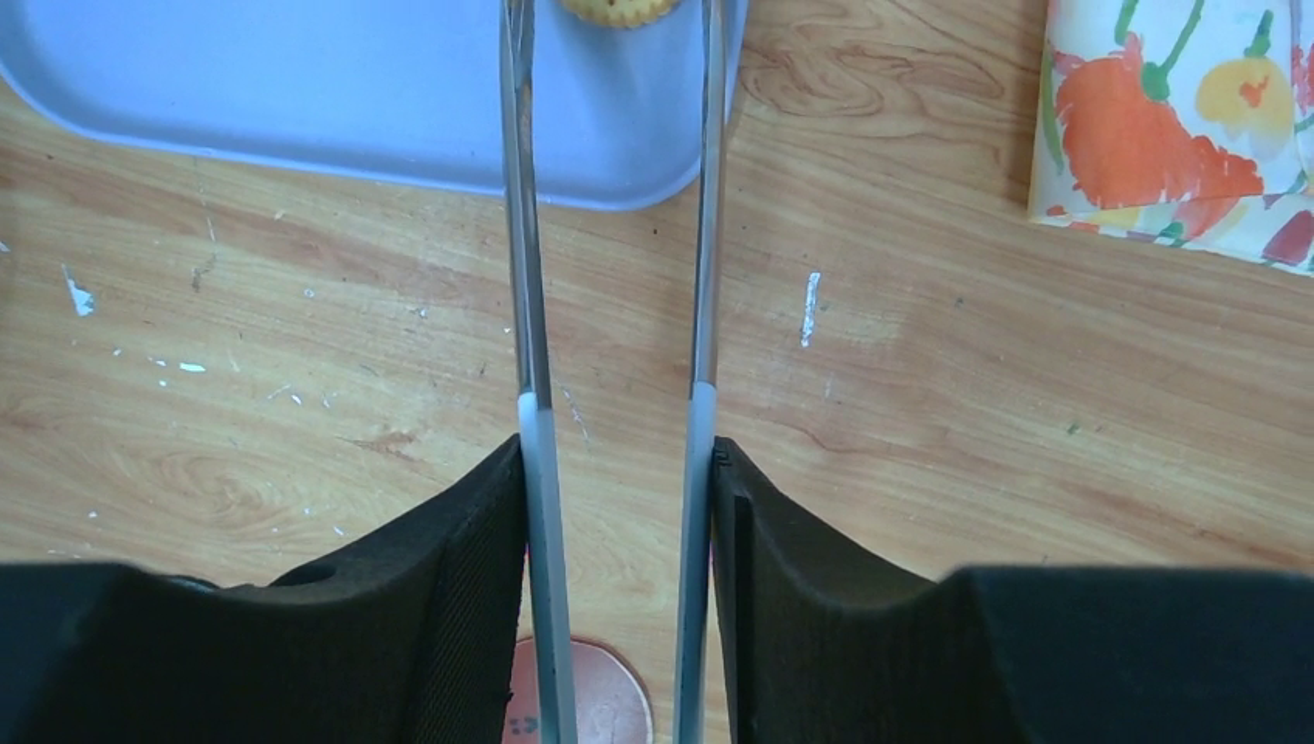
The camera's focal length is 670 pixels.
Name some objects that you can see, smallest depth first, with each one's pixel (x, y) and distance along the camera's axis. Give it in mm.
floral cloth: [1173, 123], 176 mm
blue plastic tray: [389, 90], 206 mm

